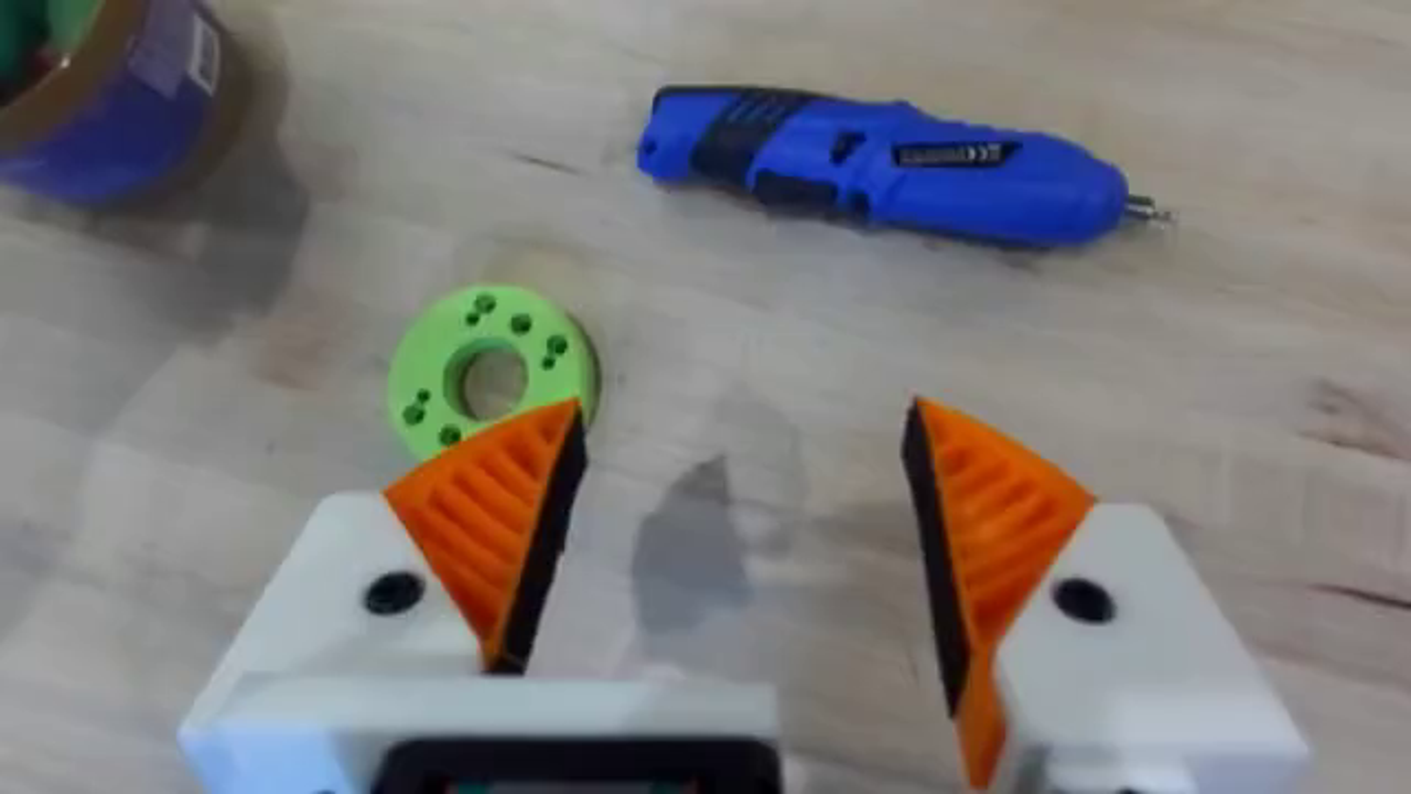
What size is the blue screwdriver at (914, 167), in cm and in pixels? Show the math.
Physical size ~ 22.5 cm
Endpoints: (648, 128), (1156, 203)
Size in pixels = sqrt((1156 - 648)**2 + (203 - 128)**2) = 514 px
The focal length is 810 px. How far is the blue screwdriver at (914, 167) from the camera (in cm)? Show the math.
Depth = focal length * physical size / size in pixels = 810 * 22.5 / 514 = 35.5 cm
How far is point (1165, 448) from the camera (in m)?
0.343
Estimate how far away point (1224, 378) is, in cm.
34.7
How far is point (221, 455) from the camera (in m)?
0.373
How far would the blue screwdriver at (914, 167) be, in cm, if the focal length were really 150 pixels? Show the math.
Depth = focal length * physical size / size in pixels = 150 * 22.5 / 514 = 6.6 cm
